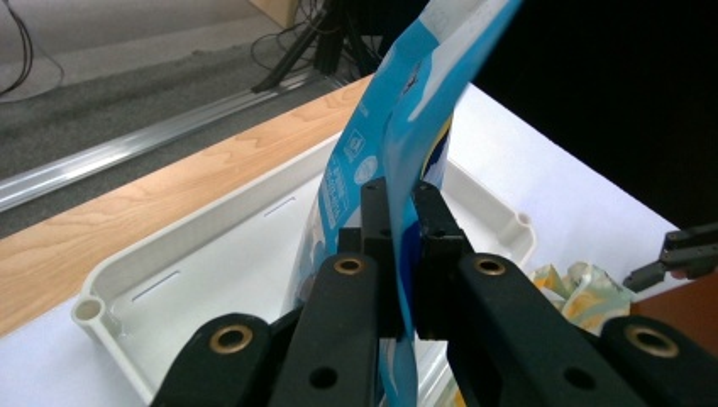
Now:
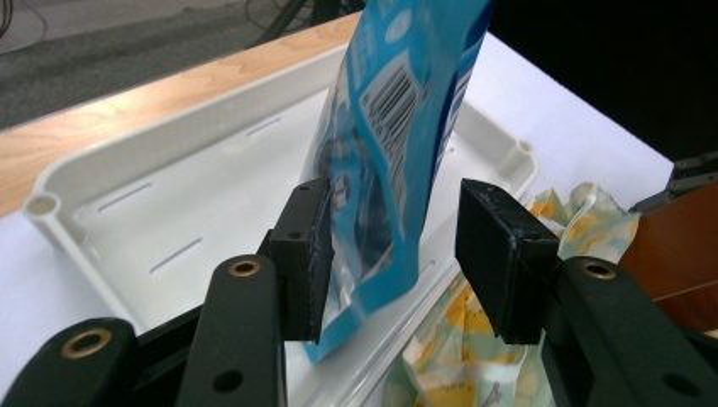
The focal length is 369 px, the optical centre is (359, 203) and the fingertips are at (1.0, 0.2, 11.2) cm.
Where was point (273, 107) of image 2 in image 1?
[288, 187]
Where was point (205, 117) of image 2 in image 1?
[228, 207]
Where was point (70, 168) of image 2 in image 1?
[111, 269]
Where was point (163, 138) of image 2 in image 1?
[191, 229]
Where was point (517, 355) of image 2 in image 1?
out of view
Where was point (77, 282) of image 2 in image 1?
[114, 375]
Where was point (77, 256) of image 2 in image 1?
[114, 350]
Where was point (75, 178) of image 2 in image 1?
[114, 276]
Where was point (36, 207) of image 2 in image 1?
[84, 312]
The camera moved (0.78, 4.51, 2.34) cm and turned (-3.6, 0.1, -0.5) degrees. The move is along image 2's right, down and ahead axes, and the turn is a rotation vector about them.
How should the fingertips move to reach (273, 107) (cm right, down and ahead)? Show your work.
Same point in image 1: (288, 187)
Lens distortion: small
With the camera's turn undone = (288, 187) rotated by (3.6, -0.1, 0.5) degrees = (287, 163)
Shift in y = 163 - 107 = 56 px
Pixels from centre = 163 - 203 = -40 px
Depth = (focal length · move down - pixels from centre · move ahead) / shift = (369 · 4.51 - (-40) · 2.34) / 56 = (1664.19 - (-93.6)) / 56 = 1757.79 / 56 = 31.4 cm
Right of the camera = (x - centre x) · depth / focal length = (273 - 359) · 31.4 / 369 = -7.3 cm
Down from the camera = (y - centre y) · depth / focal length = (107 - 203) · 31.4 / 369 = -8.2 cm
Offset = (right, down, depth) - fingertips = (-7.3, -8.2, 31.4) - (1.0, 0.2, 11.2) = (-8.3, -8.4, 20.2) cm
Is that point where the fingertips would close? no
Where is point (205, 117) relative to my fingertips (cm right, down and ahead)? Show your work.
Same point in image 1: (228, 207)
Lens distortion: small
With the camera's turn undone = (228, 207) rotated by (3.6, -0.1, 0.5) degrees = (227, 183)
Shift in y = 183 - 117 = 66 px
Pixels from centre = 183 - 203 = -20 px
Depth = (focal length · move down - pixels from centre · move ahead) / shift = (369 · 4.51 - (-20) · 2.34) / 66 = (1664.19 - (-46.8)) / 66 = 1710.99 / 66 = 25.9 cm
Right of the camera = (x - centre x) · depth / focal length = (205 - 359) · 25.9 / 369 = -10.8 cm
Down from the camera = (y - centre y) · depth / focal length = (117 - 203) · 25.9 / 369 = -6.0 cm
Offset = (right, down, depth) - fingertips = (-10.8, -6.0, 25.9) - (1.0, 0.2, 11.2) = (-11.8, -6.2, 14.7) cm
Is that point where the fingertips would close? no
